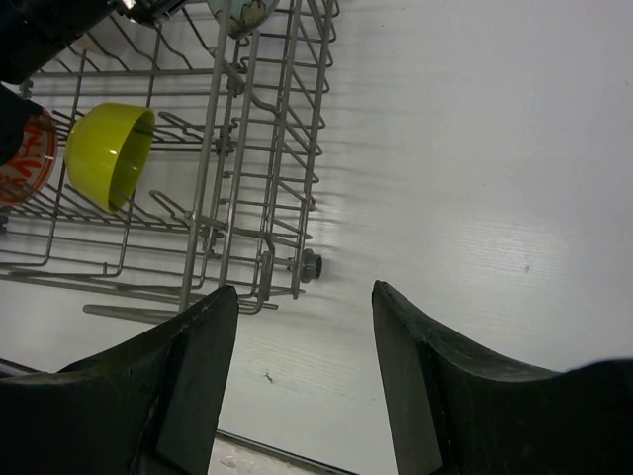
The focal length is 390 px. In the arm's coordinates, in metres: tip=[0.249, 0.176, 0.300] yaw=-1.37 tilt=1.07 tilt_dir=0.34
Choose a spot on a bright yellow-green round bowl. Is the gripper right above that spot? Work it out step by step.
Bright yellow-green round bowl: at (109, 143)
Spot straight below the gripper: (381, 302)
Offset right in the image ≈ -0.223 m
Offset up in the image ≈ 0.142 m
Image right, in the arm's axes = (cos(yaw), sin(yaw)) = (cos(-1.37), sin(-1.37)) = (0.199, -0.980)
Image up, in the arm's axes = (-sin(yaw), cos(yaw)) = (0.980, 0.199)
Move = offset right · image right + offset up · image up = -0.223 · (0.199, -0.980) + 0.142 · (0.980, 0.199) = (0.095, 0.247) m
Goal = tip + move = (0.249, 0.176) + (0.095, 0.247) = (0.344, 0.423) m
Distance to move = √(0.095² + 0.247²) = 0.265 m
Lined up (within 0.02 m)? 0.265 ≥ 0.02, so no
